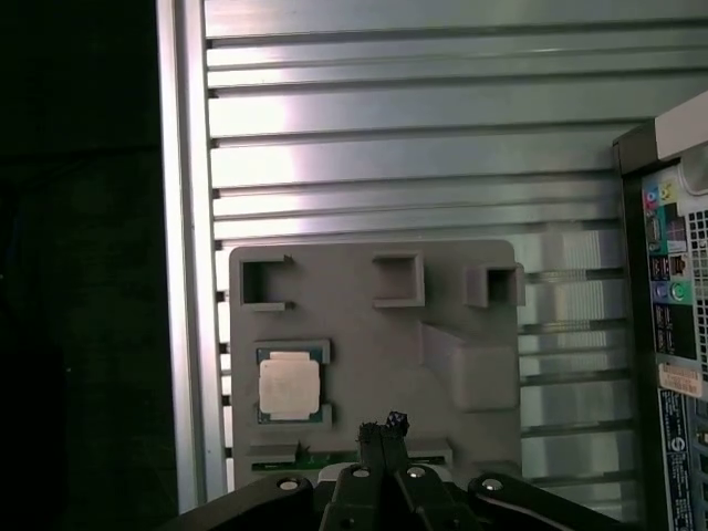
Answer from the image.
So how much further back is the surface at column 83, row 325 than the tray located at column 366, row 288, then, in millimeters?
833
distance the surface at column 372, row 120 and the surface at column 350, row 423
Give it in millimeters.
234
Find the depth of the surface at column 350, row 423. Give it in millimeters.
330
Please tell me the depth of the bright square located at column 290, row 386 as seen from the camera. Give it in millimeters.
315
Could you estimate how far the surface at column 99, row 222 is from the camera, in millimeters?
1174
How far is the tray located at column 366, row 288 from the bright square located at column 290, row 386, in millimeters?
91
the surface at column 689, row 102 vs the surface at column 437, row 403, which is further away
surface at column 437, row 403
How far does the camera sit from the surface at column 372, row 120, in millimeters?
343
